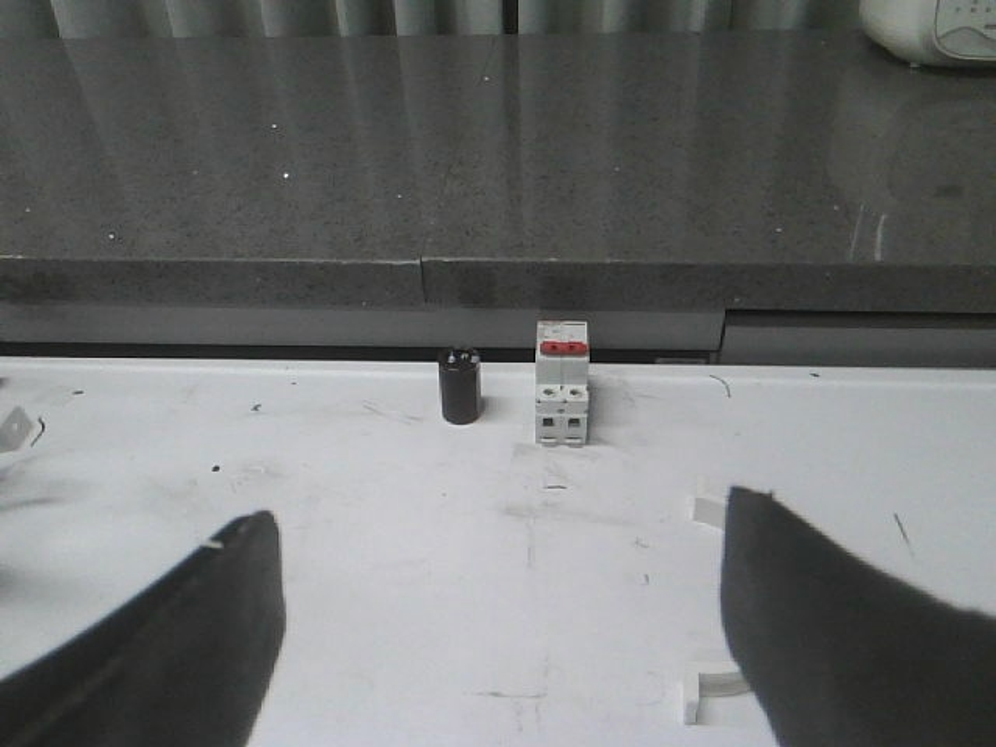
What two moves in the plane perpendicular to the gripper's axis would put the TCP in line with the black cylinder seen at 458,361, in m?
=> 0.030 meters to the left / 0.118 meters down
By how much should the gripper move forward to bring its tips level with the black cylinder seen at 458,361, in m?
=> 0.395 meters
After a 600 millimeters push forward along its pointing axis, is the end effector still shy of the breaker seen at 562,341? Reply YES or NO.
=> NO
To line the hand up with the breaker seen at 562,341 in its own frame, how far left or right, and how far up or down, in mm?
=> 40 millimeters to the right / 98 millimeters down
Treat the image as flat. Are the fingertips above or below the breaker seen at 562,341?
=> below
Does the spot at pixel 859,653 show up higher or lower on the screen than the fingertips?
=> lower
